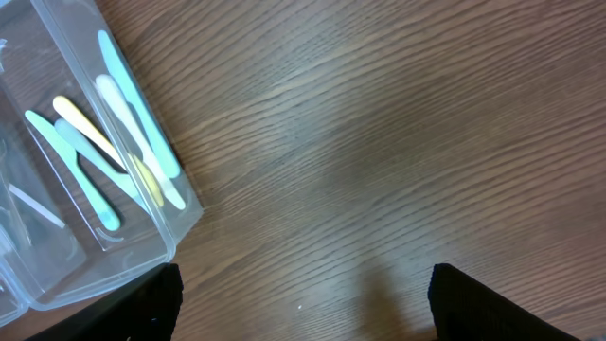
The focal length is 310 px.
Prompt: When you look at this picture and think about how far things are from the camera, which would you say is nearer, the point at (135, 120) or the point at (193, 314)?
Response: The point at (135, 120)

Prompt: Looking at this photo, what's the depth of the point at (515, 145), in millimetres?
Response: About 320 mm

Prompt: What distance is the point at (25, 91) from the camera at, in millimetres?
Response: About 367 mm

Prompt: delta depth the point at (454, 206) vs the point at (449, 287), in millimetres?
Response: About 260 mm

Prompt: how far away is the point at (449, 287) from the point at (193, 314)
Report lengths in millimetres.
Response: About 421 mm

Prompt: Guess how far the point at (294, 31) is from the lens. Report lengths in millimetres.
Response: About 318 mm

